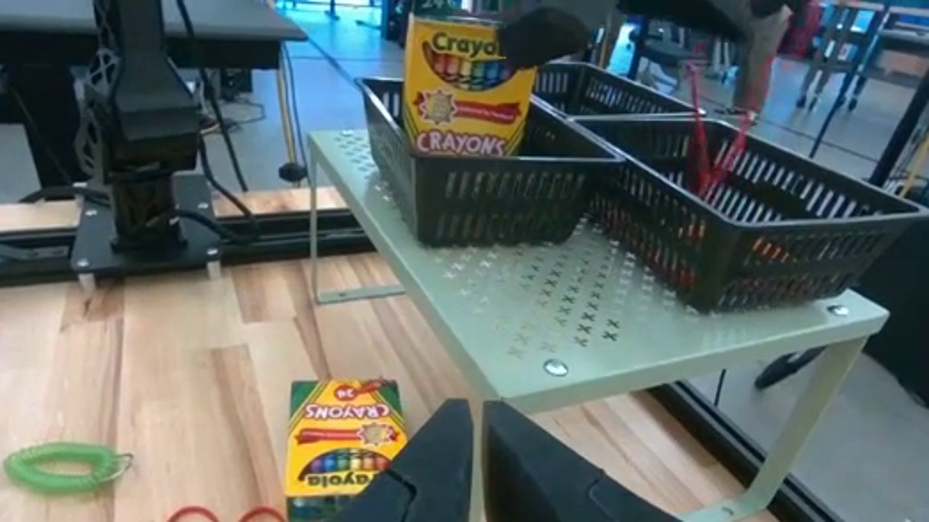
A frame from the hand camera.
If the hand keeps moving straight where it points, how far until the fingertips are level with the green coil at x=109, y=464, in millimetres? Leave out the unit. 198
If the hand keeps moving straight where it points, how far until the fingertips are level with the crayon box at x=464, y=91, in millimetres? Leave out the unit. 260
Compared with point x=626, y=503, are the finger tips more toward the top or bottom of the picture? top
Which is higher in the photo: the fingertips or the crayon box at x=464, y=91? the crayon box at x=464, y=91
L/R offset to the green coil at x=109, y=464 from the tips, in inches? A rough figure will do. 8 to the left
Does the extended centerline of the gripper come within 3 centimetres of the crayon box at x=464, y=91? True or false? false
